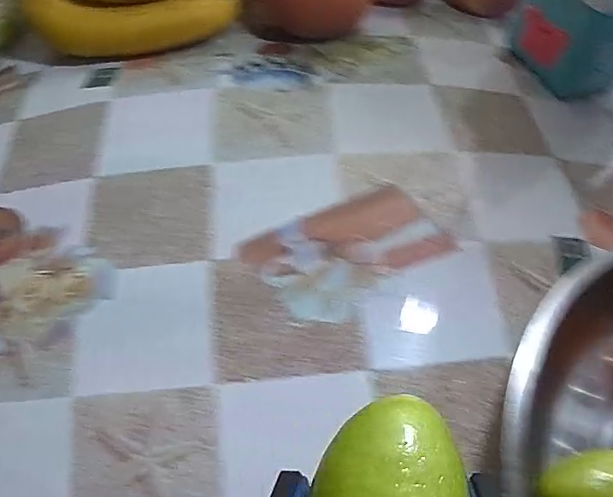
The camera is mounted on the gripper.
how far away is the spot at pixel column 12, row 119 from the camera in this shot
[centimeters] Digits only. 30.6
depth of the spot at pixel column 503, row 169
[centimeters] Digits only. 28.6
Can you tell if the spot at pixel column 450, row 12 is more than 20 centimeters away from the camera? yes
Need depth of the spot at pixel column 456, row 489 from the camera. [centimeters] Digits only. 8.8
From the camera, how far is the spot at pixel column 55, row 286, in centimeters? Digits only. 24.1
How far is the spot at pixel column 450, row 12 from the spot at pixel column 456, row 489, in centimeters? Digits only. 39.6
